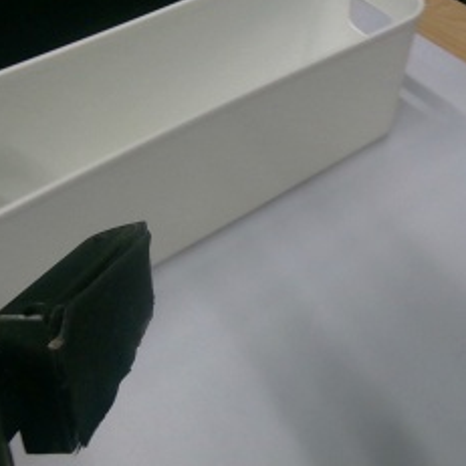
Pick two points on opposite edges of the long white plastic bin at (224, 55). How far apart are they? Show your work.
True size ≈ 12.5 cm
Opposite edges: (112, 31), (193, 240)
Apparent size = √((193 − 112)² + (240 − 31)²) = 224 px
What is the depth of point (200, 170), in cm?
21.9
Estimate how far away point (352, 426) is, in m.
0.205
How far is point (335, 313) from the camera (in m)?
0.238
